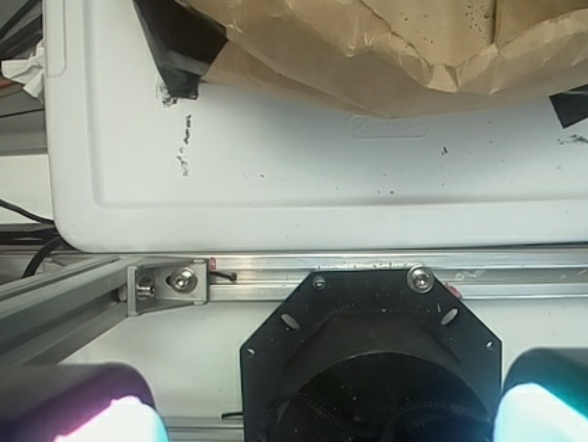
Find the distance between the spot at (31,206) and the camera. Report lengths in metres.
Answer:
I'd say 0.338m.
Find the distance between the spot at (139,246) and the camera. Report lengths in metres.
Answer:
I'd say 0.312m.
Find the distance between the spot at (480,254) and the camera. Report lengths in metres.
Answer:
I'd say 0.296m.
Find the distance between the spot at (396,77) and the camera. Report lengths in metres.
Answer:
I'd say 0.177m.
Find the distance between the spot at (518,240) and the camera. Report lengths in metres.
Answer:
I'd say 0.292m.
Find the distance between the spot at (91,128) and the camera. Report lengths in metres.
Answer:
I'd say 0.311m.
